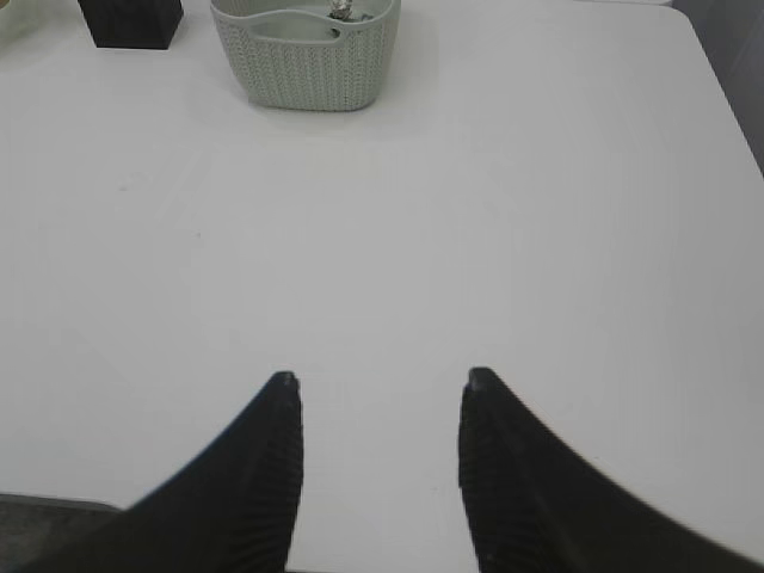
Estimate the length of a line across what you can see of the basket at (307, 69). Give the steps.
Real span ≈ 13.7 cm
Edges: (226, 56), (390, 56)
Apparent span = 390 - 226 = 164 px
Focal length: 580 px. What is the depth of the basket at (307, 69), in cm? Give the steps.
Distance = focal length × real span / apparent span = 580 × 13.7 / 164 = 48.5 cm
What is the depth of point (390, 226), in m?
0.447
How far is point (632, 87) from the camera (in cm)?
55.7
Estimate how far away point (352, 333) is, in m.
0.388
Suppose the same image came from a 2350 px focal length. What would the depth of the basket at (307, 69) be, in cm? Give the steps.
Distance = focal length × real span / apparent span = 2350 × 13.7 / 164 = 196.3 cm
